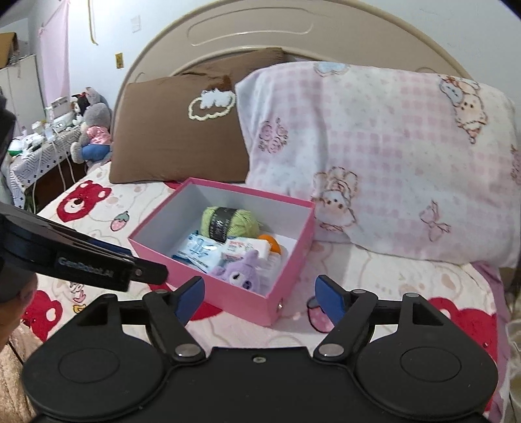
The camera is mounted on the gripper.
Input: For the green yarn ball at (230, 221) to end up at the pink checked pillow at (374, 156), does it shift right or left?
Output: right
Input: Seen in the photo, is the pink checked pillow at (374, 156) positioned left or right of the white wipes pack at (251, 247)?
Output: right
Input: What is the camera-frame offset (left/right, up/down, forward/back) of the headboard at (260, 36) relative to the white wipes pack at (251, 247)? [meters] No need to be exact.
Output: 0.02 to the right; 0.53 up; 0.06 forward
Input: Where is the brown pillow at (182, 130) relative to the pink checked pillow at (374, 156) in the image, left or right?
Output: left
